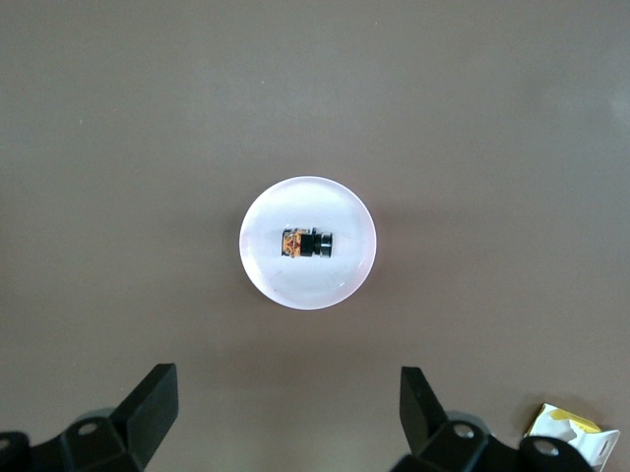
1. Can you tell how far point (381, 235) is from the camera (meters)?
0.535
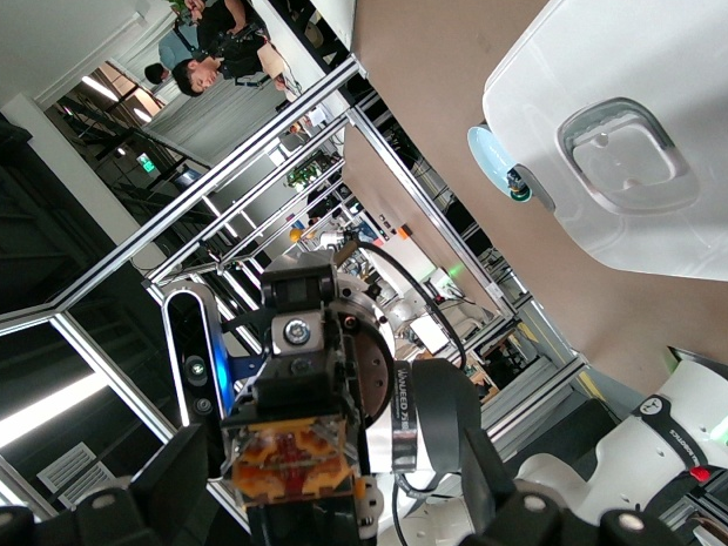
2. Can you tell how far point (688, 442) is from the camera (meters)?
0.734
